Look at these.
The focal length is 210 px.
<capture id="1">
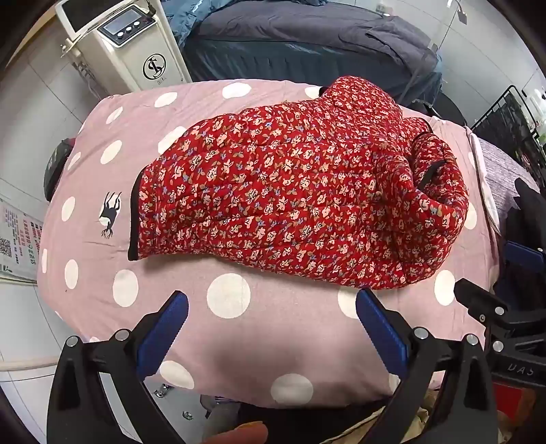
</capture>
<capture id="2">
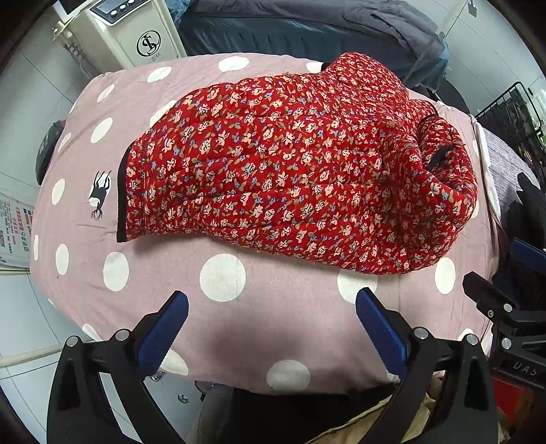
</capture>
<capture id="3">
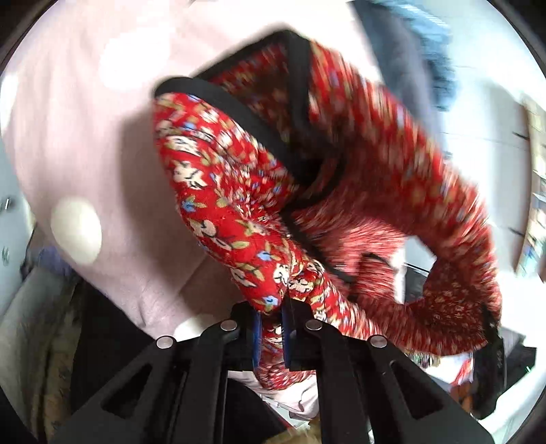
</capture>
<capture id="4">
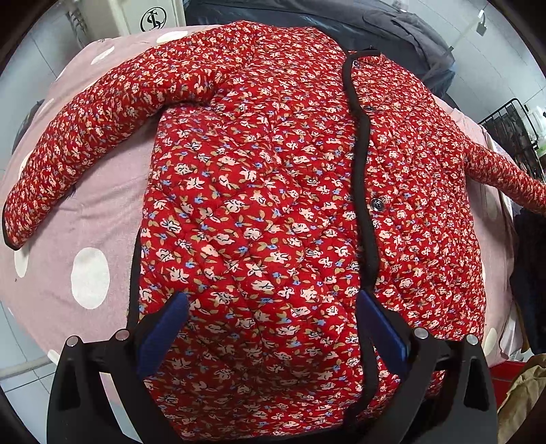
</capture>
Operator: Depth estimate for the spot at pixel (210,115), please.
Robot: 0.20 m
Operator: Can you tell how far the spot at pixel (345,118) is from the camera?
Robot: 0.23 m
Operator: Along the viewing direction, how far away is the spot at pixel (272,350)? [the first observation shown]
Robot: 0.31 m
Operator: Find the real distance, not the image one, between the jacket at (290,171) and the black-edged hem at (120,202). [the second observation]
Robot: 0.22 m
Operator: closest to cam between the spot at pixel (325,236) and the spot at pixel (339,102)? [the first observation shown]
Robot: the spot at pixel (325,236)
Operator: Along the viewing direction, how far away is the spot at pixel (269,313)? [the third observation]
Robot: 0.09 m
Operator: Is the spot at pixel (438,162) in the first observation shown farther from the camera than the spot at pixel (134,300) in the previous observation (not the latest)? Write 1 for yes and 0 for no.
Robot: 1
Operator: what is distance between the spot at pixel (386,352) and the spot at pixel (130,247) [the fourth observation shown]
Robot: 0.25 m
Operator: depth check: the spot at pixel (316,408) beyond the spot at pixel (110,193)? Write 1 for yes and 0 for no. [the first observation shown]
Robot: 0
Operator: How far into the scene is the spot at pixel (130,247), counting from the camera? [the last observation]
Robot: 0.20 m
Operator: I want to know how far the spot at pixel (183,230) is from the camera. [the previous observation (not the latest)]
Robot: 0.23 m
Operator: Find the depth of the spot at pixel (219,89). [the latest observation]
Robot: 0.20 m
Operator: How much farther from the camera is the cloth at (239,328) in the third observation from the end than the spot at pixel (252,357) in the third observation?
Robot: 0.24 m
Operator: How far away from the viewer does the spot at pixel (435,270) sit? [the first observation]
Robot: 0.23 m
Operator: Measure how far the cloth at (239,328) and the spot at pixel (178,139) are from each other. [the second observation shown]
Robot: 0.28 m
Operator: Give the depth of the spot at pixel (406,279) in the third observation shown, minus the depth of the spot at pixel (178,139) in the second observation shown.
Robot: 1.20 m
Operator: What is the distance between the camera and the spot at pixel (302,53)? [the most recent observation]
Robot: 0.25 m
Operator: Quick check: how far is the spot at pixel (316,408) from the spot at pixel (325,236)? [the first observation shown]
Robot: 0.31 m
